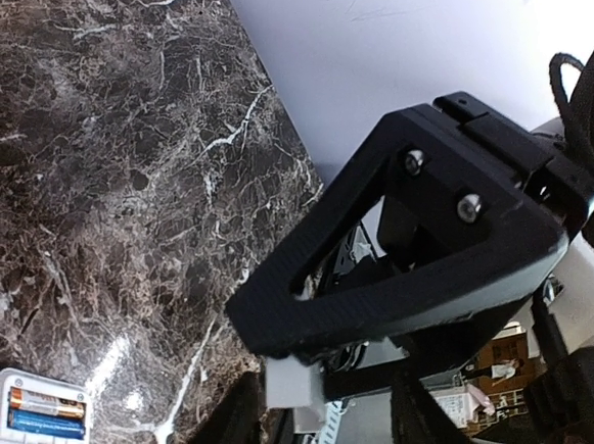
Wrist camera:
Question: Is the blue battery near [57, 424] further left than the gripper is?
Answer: yes

